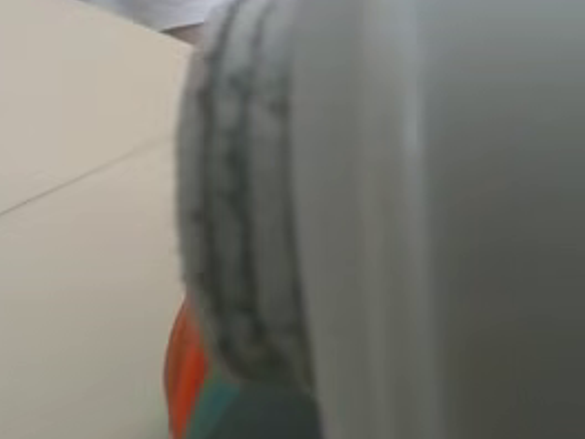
Query: Say which is more distant from the camera: the spot at (479, 437) or the spot at (14, 220).
A) the spot at (479, 437)
B) the spot at (14, 220)
Result: B
Query: Which is closest to the camera between the spot at (342, 202) and the spot at (3, 207)?
A) the spot at (3, 207)
B) the spot at (342, 202)
Result: B
Query: What's the range from the camera to the spot at (572, 196)?
A) 45 millimeters
B) 67 millimeters
Result: A
Query: Tell me the distance from the viewpoint to the spot at (313, 174).
A) 31 millimeters
B) 50 millimeters
C) 19 millimeters
Result: B
Query: Work out how far the spot at (191, 229) is from the camera's viewpoint.
A) 56 millimeters
B) 34 millimeters
Result: A
